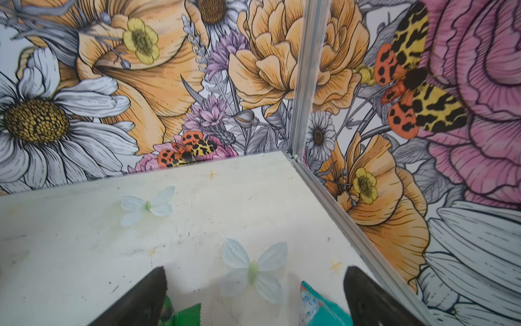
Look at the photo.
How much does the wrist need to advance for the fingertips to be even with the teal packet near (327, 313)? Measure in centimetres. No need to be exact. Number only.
5
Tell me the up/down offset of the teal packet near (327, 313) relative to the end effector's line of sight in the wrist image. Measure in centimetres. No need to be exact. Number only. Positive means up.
-12
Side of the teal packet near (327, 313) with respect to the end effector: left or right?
right
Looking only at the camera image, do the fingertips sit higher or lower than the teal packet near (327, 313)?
higher
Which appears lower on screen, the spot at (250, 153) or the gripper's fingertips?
the gripper's fingertips
